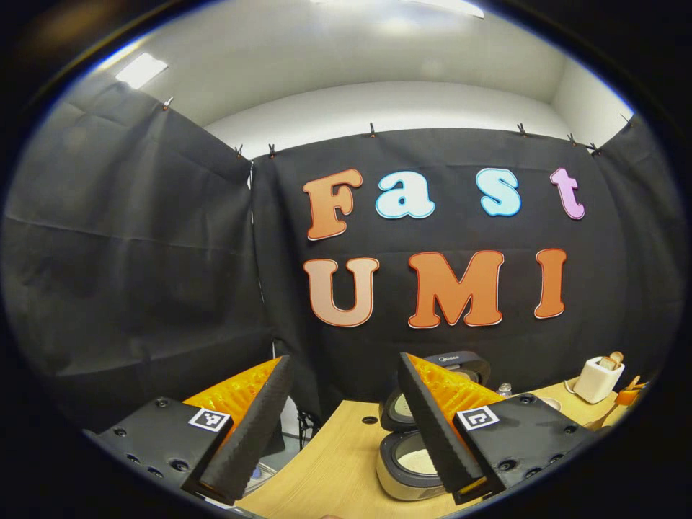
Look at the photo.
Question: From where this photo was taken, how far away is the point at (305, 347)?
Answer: The camera is separated from the point at (305, 347) by 96.5 cm.

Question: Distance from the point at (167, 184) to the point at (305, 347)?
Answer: A straight line from the point at (305, 347) to the point at (167, 184) would be 94.3 cm long.

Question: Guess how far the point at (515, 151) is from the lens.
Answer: Measured from the camera, the point at (515, 151) is 72.6 cm away.

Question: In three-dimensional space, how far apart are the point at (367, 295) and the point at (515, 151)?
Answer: The estimated distance from the point at (515, 151) to the point at (367, 295) is 100.1 cm.

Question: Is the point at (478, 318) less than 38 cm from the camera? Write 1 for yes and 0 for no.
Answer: 0

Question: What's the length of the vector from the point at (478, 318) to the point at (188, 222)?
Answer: Between the point at (478, 318) and the point at (188, 222), the distance is 109.4 cm.

